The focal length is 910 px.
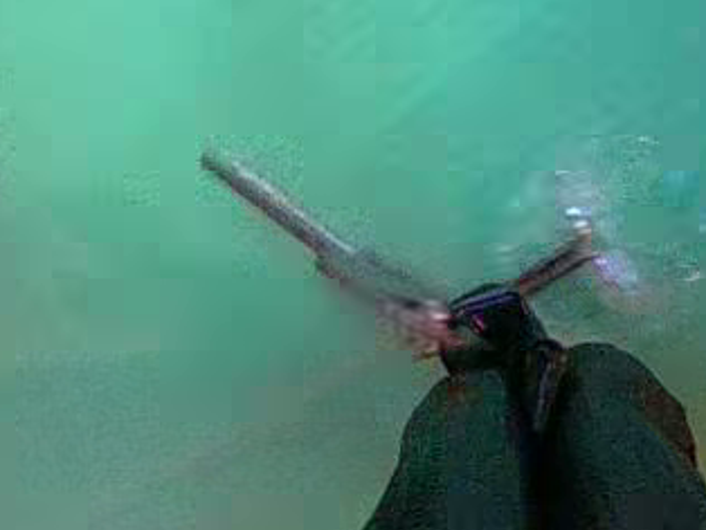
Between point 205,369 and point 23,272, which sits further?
point 23,272

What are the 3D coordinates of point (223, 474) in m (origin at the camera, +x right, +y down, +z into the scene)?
(-0.018, 0.030, 0.133)

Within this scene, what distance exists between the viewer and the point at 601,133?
98mm

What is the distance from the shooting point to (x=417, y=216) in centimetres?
11.1

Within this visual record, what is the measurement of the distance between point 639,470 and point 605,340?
0.078ft

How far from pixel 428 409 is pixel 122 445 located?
2.82 inches

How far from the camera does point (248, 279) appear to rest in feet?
0.42

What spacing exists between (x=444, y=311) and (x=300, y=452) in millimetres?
30

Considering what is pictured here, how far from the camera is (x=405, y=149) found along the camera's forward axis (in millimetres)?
113

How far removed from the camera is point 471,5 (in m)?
0.11

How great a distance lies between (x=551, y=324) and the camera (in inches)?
3.98

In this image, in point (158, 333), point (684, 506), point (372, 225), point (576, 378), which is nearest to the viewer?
point (684, 506)

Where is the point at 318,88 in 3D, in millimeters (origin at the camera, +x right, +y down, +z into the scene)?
(-4, -23, 121)

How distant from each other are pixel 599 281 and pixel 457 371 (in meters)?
0.02

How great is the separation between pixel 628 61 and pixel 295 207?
48mm

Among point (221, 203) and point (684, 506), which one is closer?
point (684, 506)

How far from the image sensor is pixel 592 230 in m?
0.10

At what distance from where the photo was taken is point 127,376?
14.5 cm

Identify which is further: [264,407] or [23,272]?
[23,272]

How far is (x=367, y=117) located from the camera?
116 millimetres

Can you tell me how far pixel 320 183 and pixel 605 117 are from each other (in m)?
0.04

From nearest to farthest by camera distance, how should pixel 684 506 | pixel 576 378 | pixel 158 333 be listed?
pixel 684 506 → pixel 576 378 → pixel 158 333

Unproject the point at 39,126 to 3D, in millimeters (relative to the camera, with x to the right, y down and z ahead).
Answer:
(-51, -22, 156)
